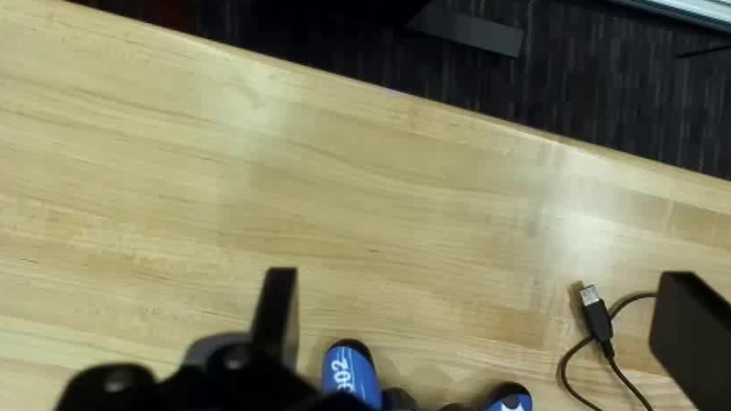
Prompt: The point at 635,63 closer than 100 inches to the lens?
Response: Yes.

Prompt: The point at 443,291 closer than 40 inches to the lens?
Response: Yes.

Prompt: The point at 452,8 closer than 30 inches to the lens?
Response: No.

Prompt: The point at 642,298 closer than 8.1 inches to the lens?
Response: No.

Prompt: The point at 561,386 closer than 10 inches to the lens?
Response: No.

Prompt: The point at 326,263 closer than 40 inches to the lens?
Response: Yes.

